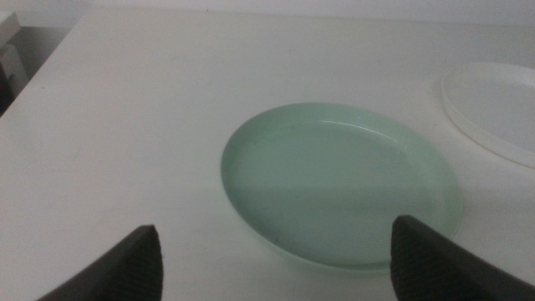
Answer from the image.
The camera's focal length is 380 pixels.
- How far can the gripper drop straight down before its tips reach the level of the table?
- 11.3 centimetres.
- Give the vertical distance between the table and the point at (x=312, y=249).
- 0.0 centimetres.
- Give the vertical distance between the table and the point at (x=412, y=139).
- 1.5 centimetres.
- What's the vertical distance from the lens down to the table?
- 20.9 centimetres.
